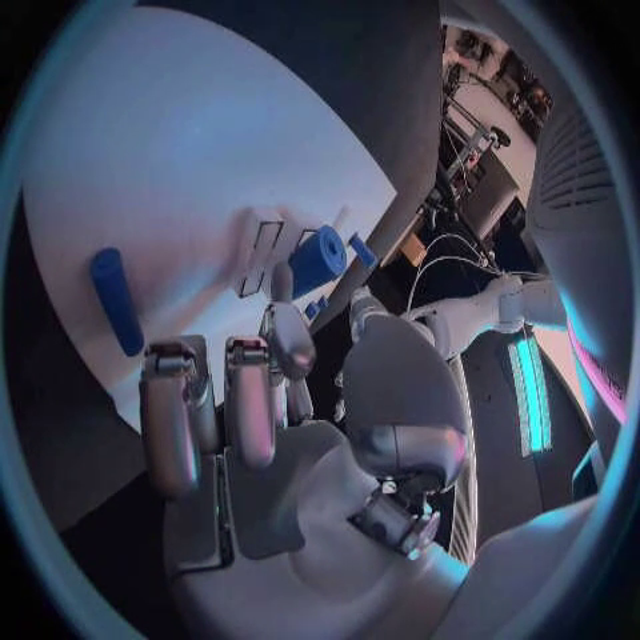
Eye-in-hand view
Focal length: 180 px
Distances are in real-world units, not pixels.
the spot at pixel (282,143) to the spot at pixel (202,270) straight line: 7.6 centimetres
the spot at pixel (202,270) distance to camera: 9.7 centimetres
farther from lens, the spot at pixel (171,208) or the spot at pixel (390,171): The spot at pixel (390,171)
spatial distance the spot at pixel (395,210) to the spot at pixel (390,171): 16.1 centimetres
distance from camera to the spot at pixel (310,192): 12.4 centimetres
